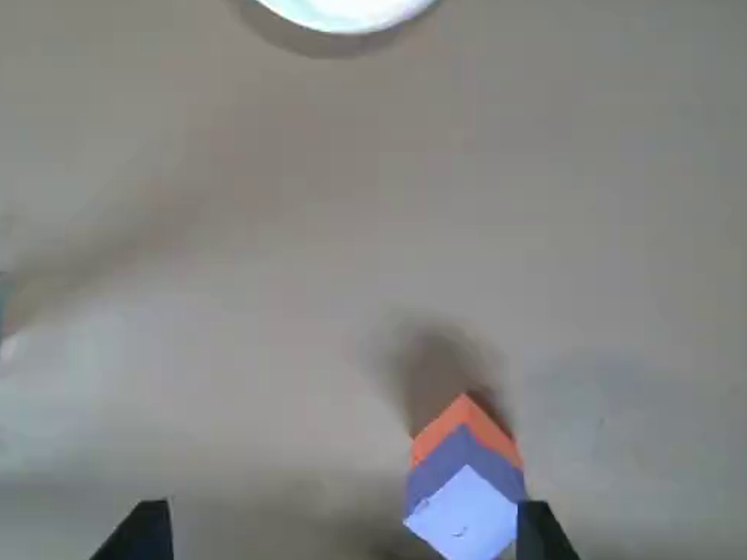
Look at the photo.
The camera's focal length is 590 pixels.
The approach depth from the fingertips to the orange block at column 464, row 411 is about 28.6 centimetres.
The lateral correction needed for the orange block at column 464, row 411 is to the right.
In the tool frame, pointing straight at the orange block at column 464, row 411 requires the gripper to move down.
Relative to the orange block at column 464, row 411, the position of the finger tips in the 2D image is lower.
